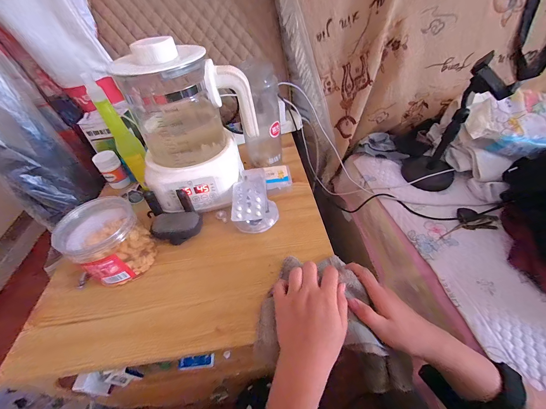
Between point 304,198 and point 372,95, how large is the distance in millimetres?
347

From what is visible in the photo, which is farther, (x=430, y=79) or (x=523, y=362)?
(x=430, y=79)

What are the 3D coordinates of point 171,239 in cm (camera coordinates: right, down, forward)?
(-17.2, 6.0, 40.5)

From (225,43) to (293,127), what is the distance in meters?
0.264

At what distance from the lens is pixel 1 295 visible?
37.71 inches

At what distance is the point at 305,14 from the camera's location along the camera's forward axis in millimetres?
532

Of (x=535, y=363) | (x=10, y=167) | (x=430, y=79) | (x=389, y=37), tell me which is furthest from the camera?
(x=430, y=79)

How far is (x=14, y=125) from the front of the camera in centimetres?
41.1

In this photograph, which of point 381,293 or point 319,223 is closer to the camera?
point 381,293

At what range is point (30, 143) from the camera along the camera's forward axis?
0.427m

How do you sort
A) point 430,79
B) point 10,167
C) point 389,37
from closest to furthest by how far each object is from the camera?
point 10,167 → point 389,37 → point 430,79

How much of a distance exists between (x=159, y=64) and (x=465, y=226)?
0.612m

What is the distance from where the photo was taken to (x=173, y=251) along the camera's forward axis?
0.398m

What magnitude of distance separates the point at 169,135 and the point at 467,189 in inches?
24.73

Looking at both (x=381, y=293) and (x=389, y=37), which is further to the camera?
(x=389, y=37)

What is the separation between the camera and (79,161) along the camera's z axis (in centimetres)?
51.0

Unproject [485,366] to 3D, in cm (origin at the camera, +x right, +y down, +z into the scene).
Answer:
(24.2, 18.5, 27.3)

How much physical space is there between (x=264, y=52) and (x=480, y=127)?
525 mm

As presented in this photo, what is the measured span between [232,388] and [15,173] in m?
0.528

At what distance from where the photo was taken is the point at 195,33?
23.23 inches

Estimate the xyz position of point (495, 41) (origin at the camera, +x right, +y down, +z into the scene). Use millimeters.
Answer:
(526, -385, 567)

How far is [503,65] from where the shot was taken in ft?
1.988

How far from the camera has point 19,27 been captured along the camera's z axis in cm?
42.0
